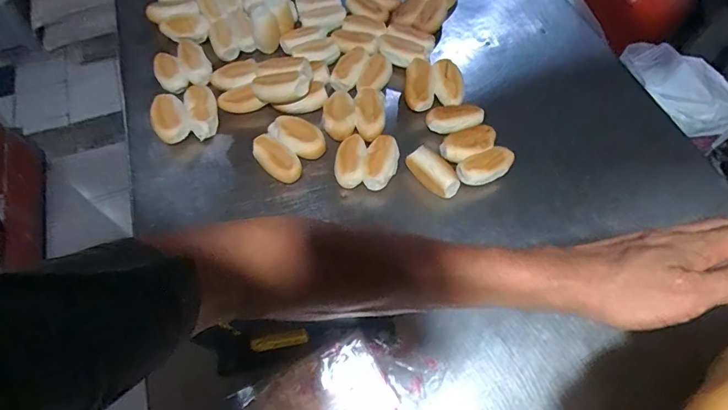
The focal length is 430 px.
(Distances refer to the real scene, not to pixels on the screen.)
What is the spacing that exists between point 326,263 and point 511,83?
0.606m

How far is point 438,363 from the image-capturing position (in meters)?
0.515

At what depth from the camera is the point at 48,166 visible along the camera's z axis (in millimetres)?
1663

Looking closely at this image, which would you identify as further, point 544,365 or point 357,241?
point 544,365

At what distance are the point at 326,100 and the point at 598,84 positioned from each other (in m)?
0.474

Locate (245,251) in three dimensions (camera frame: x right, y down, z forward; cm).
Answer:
(-7.6, 3.0, 27.6)

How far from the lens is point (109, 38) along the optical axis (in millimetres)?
1944

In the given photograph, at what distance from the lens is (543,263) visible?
11.03 inches

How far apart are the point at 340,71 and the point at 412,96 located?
0.452 ft

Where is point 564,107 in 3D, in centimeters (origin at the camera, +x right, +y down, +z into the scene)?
(34.2, -16.6, 72.6)

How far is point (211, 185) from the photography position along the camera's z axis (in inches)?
25.73

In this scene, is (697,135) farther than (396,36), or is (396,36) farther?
(697,135)

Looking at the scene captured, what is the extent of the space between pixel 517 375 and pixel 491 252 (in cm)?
29.4

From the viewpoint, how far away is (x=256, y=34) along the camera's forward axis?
2.449 feet

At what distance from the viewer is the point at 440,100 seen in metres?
0.698

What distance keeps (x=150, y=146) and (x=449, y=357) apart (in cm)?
53.8

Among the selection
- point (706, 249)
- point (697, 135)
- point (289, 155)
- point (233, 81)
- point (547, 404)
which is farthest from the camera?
point (697, 135)

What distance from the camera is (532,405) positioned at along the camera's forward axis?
0.492 meters

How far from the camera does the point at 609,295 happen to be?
26.4 centimetres

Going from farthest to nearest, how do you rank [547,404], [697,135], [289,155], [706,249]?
[697,135] > [289,155] > [547,404] > [706,249]

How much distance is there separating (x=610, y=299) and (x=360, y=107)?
47.2 centimetres

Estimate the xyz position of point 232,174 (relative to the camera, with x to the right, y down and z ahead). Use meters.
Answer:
(-0.208, -0.048, 0.672)
